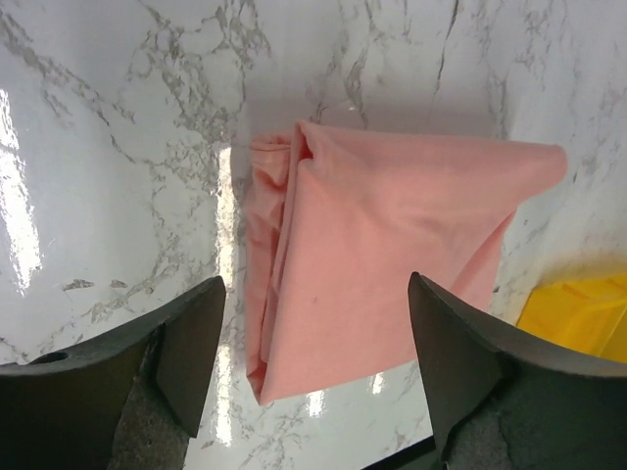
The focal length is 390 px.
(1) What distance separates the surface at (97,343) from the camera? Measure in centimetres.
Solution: 8.3
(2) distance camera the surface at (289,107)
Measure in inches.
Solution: 9.2
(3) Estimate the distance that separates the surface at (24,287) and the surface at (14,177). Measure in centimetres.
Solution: 6.0
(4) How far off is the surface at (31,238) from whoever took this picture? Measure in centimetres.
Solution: 19.5
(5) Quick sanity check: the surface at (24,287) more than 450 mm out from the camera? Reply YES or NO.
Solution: NO.
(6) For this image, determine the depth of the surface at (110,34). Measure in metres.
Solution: 0.177
